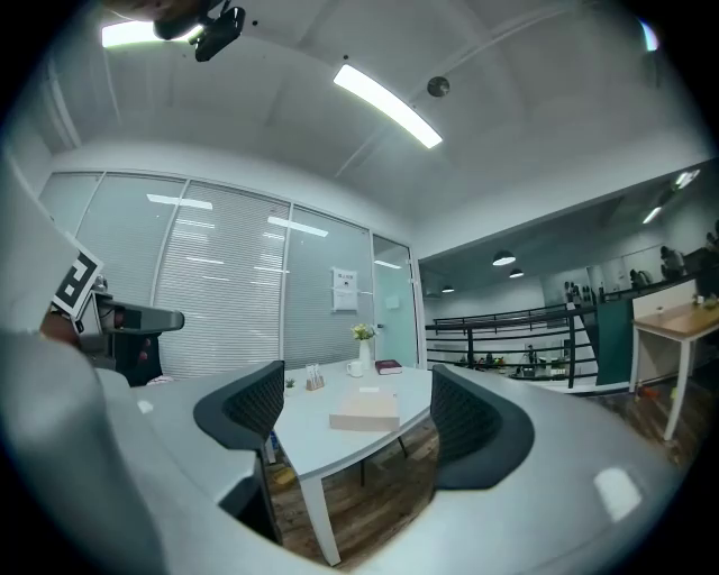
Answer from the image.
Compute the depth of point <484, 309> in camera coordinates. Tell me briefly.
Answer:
By my estimate, point <484, 309> is 5.02m from the camera.
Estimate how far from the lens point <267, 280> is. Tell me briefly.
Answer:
The range from the camera to point <267, 280> is 1.40m.
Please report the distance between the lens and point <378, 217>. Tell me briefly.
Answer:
The range from the camera to point <378, 217> is 2.39m.
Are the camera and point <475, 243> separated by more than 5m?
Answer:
nope
